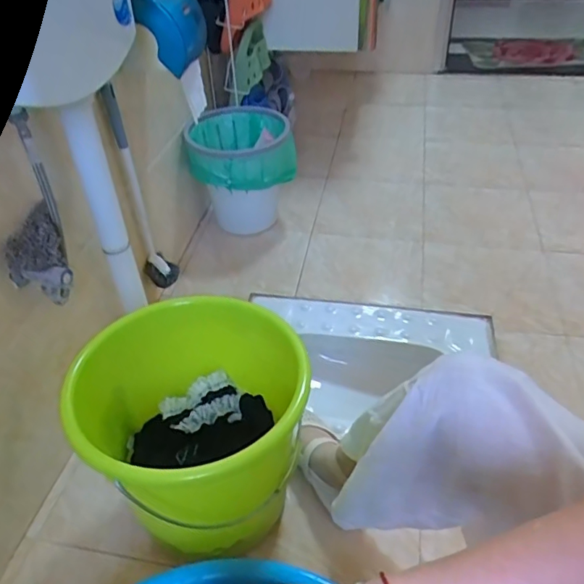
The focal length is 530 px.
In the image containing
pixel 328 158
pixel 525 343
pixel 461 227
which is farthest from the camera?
pixel 328 158

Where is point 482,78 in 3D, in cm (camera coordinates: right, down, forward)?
(81.1, -90.6, 223.6)

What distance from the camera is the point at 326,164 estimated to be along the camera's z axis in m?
1.57

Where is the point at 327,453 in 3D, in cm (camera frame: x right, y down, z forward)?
(5.6, 25.3, 82.4)

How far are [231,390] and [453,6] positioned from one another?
203.1 centimetres

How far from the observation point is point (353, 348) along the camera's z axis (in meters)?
1.17

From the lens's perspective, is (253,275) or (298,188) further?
(298,188)

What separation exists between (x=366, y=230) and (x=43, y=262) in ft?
2.84

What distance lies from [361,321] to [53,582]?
75.0cm

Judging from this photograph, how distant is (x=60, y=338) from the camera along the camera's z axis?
0.86 m

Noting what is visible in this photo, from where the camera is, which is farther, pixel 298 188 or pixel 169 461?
pixel 298 188

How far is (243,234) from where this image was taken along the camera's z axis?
1434 millimetres

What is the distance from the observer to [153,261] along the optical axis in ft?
3.80

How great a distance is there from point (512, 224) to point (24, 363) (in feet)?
3.98

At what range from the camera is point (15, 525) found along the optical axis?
0.81m

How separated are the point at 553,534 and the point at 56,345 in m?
0.77

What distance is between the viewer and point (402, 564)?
2.629 feet

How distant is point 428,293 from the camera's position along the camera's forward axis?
125.3 cm

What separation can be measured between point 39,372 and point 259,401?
13.83 inches

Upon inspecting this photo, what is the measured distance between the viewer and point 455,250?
4.523 ft

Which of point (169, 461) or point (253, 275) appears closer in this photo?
point (169, 461)

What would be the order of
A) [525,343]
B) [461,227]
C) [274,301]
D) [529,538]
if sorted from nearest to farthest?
1. [529,538]
2. [525,343]
3. [274,301]
4. [461,227]

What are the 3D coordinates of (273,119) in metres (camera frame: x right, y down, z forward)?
(-0.046, -0.426, 1.303)
